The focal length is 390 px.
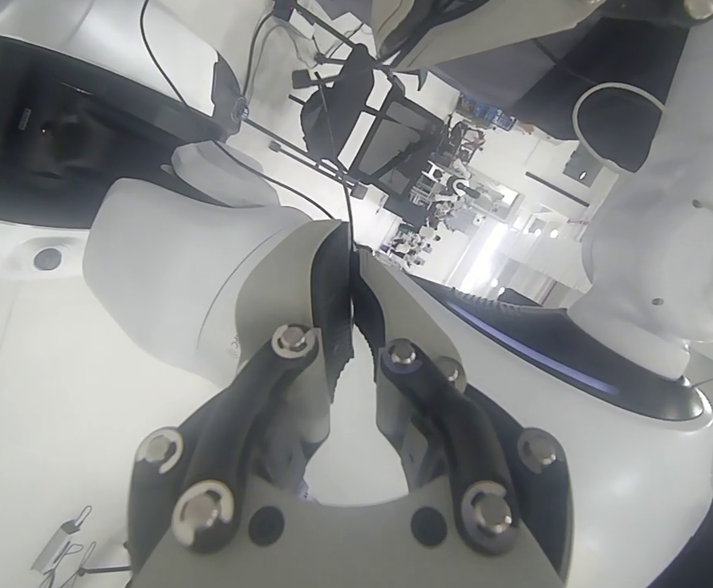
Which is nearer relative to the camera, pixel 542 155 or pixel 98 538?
pixel 98 538

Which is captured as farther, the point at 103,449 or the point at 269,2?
the point at 103,449

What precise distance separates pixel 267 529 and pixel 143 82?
32.59 inches

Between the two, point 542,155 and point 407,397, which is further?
point 542,155

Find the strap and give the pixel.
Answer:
(351, 228)

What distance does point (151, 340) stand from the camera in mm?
403

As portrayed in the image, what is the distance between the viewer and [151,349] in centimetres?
41.2

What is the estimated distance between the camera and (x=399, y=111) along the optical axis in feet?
6.357

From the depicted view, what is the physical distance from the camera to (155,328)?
39.4 centimetres

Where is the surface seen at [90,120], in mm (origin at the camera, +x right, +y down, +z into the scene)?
(-519, -334, 697)

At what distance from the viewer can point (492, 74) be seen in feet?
1.460

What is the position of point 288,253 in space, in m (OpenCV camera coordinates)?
(-0.020, -0.012, 0.112)

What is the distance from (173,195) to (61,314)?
4.030ft

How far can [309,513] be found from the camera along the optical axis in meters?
0.064

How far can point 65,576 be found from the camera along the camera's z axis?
2.333 m

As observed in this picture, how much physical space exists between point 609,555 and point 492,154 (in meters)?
4.563

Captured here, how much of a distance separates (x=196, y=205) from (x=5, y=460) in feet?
5.669

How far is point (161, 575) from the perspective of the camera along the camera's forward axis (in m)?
0.057
